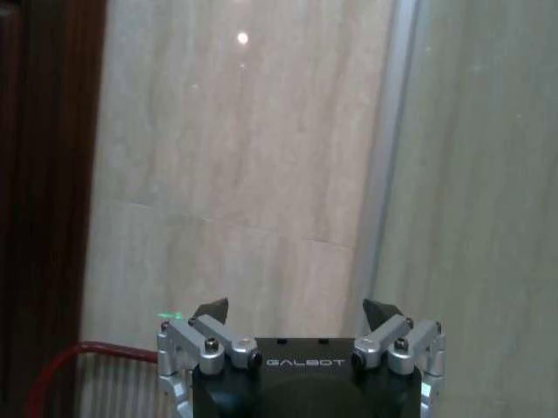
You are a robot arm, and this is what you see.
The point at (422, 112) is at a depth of 54.4 centimeters.
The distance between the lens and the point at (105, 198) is 50.6 centimeters.
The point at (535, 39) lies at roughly 57.7 centimeters from the camera.
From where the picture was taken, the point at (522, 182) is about 60.2 centimeters away.
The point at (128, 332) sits 53.0 centimeters from the camera.
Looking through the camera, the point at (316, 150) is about 54.1 centimeters away.
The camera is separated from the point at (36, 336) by 60.9 centimeters.
